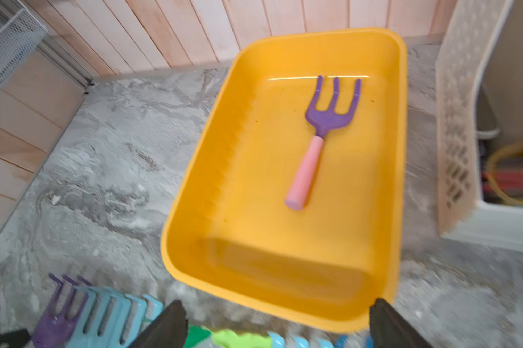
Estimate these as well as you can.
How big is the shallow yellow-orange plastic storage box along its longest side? Estimated 353 mm.
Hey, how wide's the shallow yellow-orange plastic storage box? About 250 mm across.
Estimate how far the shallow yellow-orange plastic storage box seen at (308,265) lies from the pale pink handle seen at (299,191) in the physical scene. Somewhere around 85 mm.
